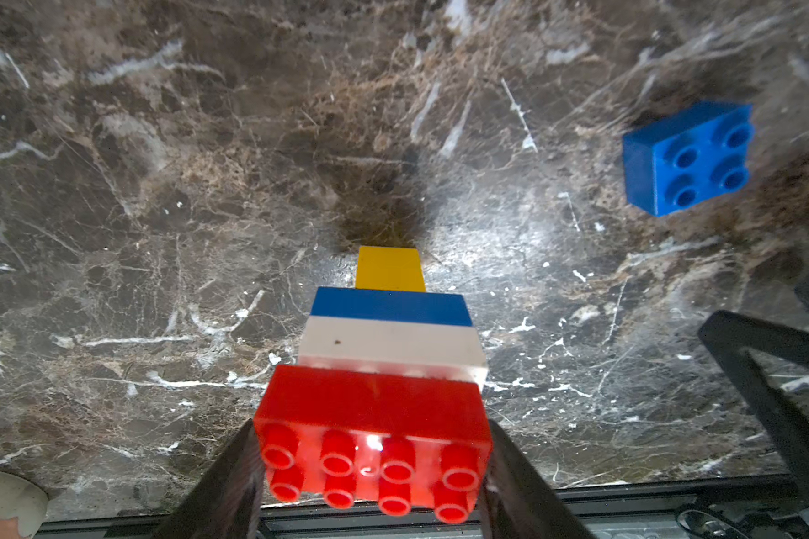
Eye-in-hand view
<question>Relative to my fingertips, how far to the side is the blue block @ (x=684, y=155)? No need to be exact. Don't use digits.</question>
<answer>Right twelve centimetres</answer>
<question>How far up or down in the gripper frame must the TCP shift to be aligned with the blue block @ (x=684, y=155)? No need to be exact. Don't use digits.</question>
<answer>Up seven centimetres</answer>
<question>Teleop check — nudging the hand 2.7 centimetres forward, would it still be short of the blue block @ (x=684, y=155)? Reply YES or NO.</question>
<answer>YES</answer>
